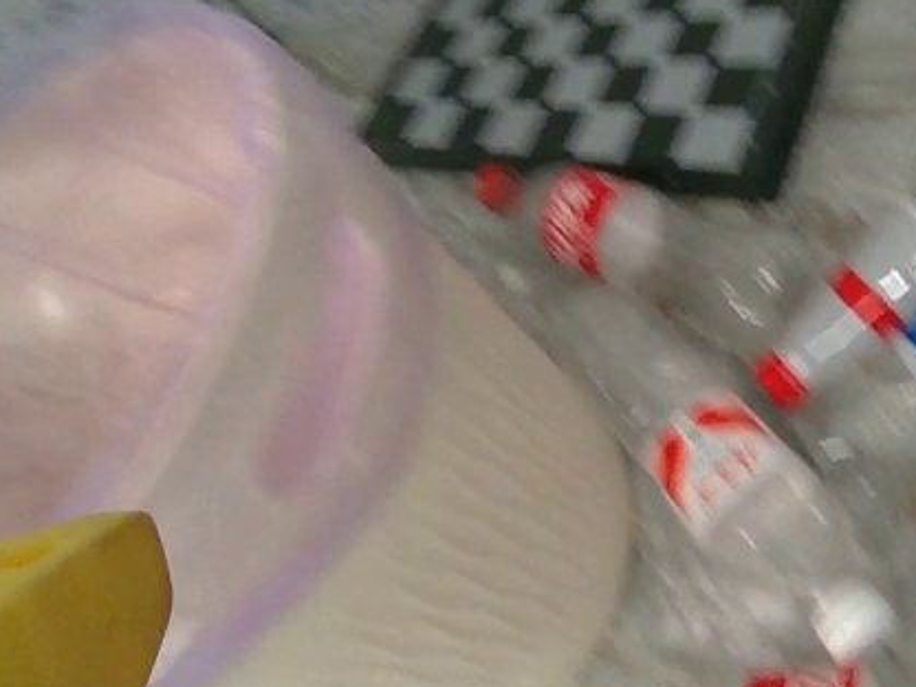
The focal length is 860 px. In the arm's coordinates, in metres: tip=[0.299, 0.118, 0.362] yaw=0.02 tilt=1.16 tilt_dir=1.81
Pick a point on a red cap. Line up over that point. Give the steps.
Red cap: pixel (771, 373)
Going straight down, the gripper lands: below the image
Error right in the image ≈ -0.047 m
Error up in the image ≈ 0.182 m
Image right, in the arm's axes = (cos(yaw), sin(yaw)) = (cos(0.02), sin(0.02)) = (1.000, 0.020)
Image up, in the arm's axes = (-sin(yaw), cos(yaw)) = (-0.020, 1.000)
Move = error right × image right + error up × image up = -0.047 × (1.000, 0.020) + 0.182 × (-0.020, 1.000) = (-0.051, 0.181) m
New position = tip + move = (0.299, 0.118) + (-0.051, 0.181) = (0.248, 0.299) m
Distance to move = √((-0.051)² + 0.181²) = 0.188 m
Lined up before the move (within 0.02 m)? 0.188 ≥ 0.02, so no
